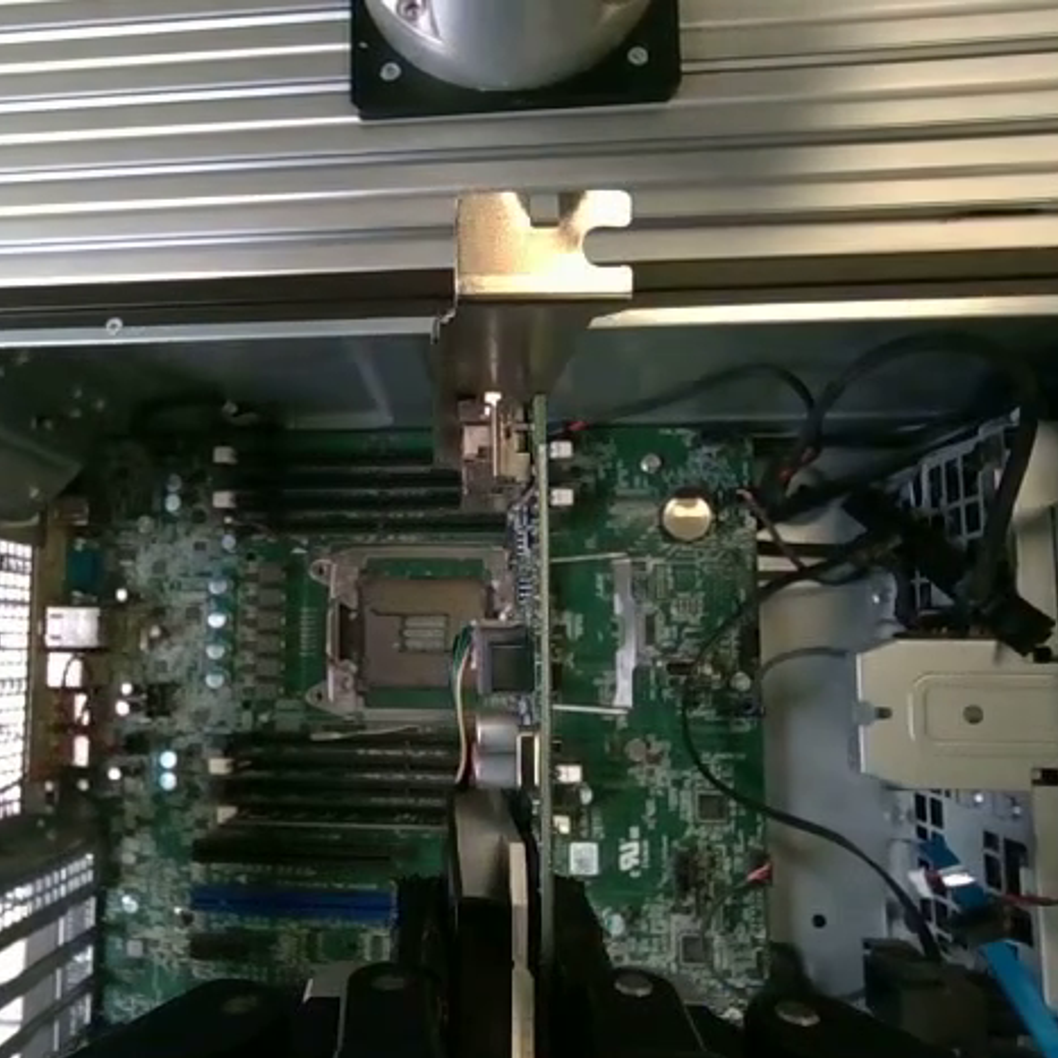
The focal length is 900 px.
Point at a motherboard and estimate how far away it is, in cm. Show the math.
Location: (291, 583)
Endpoints: (89, 725), (675, 709)
Size in pixels = sqrt((675 - 89)^2 + (725 - 709)^2) = 586 px
Physical size: about 25.9 cm
Distance from the camera = focal length * physical size / size in pixels = 900 * 25.9 / 586 = 39.8 cm
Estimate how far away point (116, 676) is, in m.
0.405
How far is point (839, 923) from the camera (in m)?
0.375
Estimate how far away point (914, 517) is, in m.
0.360
